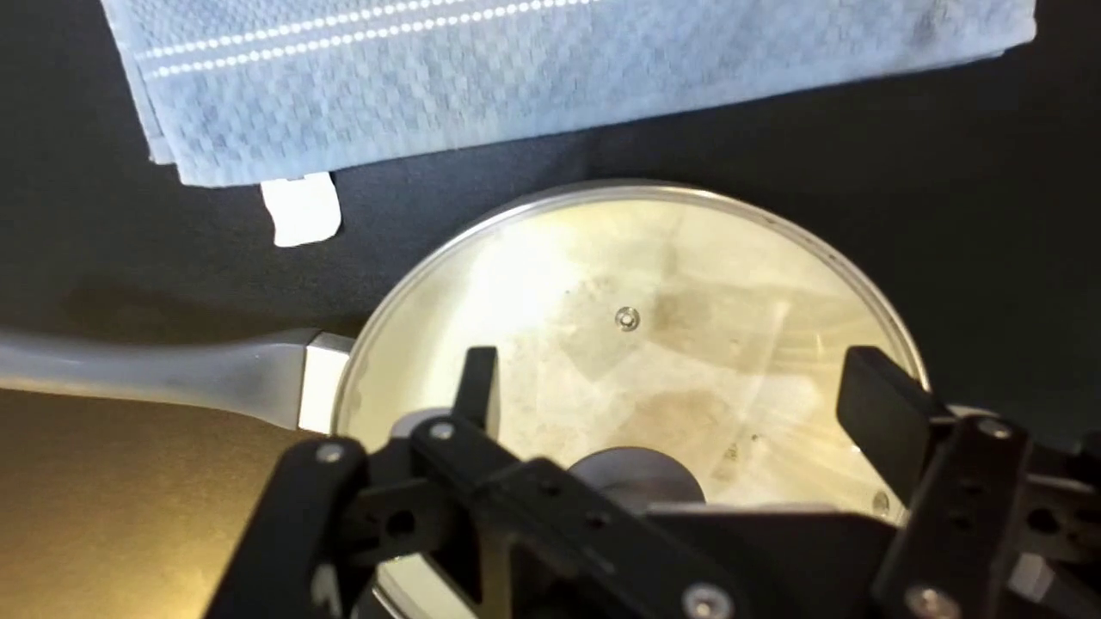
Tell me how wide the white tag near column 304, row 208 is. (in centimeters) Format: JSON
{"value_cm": 3.7}
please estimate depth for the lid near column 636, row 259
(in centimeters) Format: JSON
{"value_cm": 32.6}
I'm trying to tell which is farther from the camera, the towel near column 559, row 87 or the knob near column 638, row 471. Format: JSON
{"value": "towel"}
